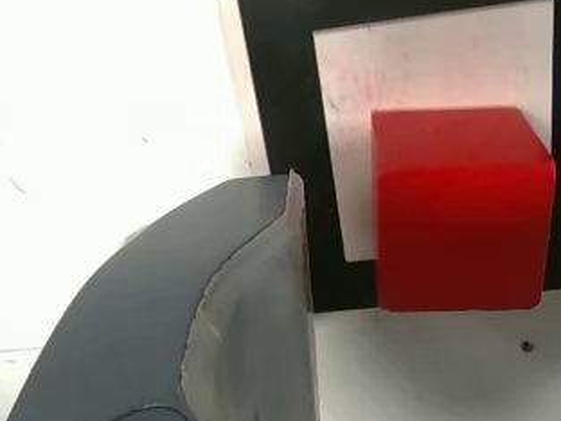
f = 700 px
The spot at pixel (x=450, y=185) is 4 cm above the table.
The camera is 19 cm above the table.
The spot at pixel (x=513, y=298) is 4 cm above the table.
